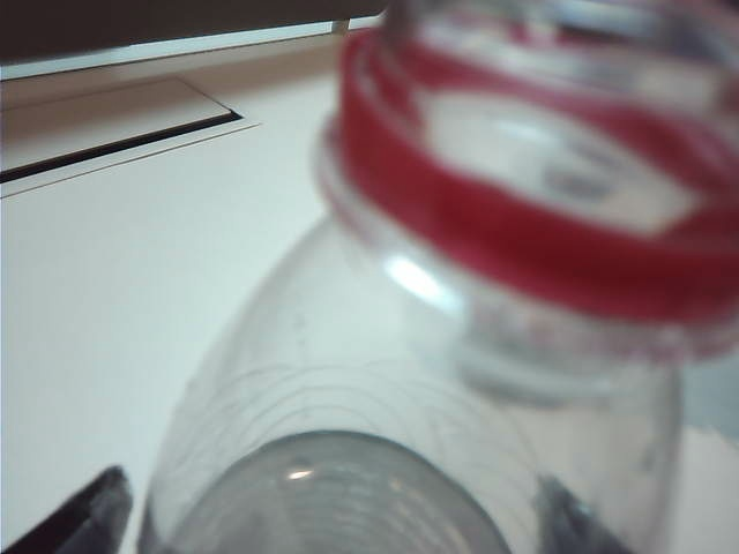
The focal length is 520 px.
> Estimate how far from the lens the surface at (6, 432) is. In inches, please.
8.9
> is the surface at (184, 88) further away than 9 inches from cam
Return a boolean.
True
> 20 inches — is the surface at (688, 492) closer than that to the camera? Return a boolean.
True
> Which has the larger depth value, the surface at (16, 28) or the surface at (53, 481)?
surface at (16, 28)
